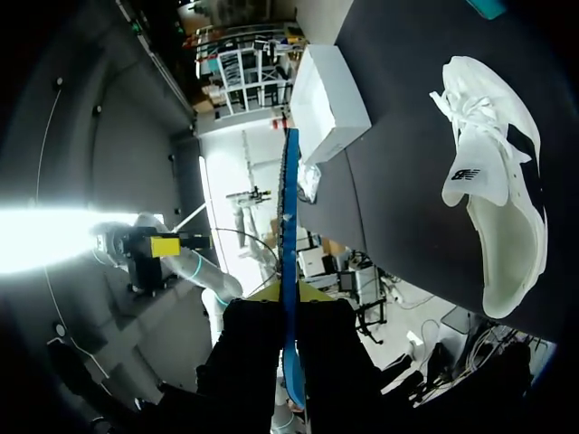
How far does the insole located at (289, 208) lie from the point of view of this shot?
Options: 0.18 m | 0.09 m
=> 0.09 m
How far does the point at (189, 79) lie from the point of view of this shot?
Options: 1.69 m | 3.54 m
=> 3.54 m
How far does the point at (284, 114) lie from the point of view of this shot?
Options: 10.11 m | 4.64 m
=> 4.64 m
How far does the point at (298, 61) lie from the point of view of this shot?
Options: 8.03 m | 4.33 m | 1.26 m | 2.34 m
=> 2.34 m
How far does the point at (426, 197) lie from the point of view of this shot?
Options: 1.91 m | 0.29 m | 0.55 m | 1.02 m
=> 0.29 m
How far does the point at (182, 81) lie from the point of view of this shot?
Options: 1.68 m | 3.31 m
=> 3.31 m
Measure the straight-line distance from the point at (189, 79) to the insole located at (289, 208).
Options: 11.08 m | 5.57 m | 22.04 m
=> 5.57 m
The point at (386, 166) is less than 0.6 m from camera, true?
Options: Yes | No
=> Yes
